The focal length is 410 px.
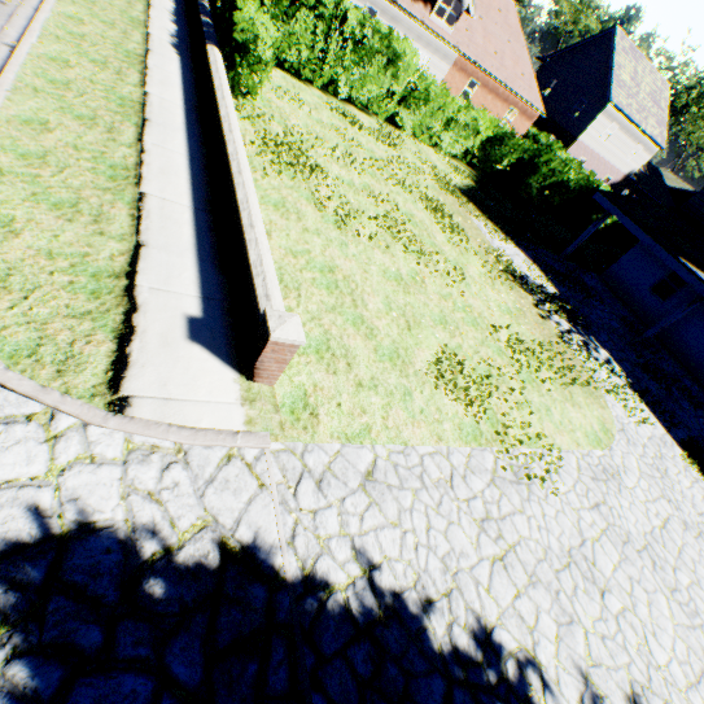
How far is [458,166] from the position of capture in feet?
70.3

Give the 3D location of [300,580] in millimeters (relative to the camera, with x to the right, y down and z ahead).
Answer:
(-514, 2236, 3974)

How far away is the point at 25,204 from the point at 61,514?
13.4 feet

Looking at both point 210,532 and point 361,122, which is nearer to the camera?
point 210,532

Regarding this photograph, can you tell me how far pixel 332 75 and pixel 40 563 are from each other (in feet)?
60.5

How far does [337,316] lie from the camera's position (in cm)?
725

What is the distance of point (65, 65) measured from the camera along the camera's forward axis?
783 centimetres

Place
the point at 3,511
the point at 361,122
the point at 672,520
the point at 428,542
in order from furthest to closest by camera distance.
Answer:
1. the point at 361,122
2. the point at 672,520
3. the point at 428,542
4. the point at 3,511

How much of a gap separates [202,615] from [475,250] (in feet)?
41.8

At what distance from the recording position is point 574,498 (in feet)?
24.2

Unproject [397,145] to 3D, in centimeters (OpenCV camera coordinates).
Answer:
(184, -854, 1760)

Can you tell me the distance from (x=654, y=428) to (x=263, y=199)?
11700 mm

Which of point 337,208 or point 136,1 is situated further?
point 136,1

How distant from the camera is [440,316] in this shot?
9315 millimetres

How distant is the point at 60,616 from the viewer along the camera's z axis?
2847mm

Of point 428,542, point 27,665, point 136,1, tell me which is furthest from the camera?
point 136,1

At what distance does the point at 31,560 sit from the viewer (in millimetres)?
2970

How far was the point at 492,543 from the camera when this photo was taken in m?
5.64

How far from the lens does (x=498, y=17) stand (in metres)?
33.7

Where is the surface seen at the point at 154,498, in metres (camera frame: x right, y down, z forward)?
(-1.82, 1.35, 3.70)

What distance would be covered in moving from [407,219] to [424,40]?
25784 mm

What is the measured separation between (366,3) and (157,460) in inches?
1322

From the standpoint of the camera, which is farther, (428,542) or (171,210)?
(171,210)
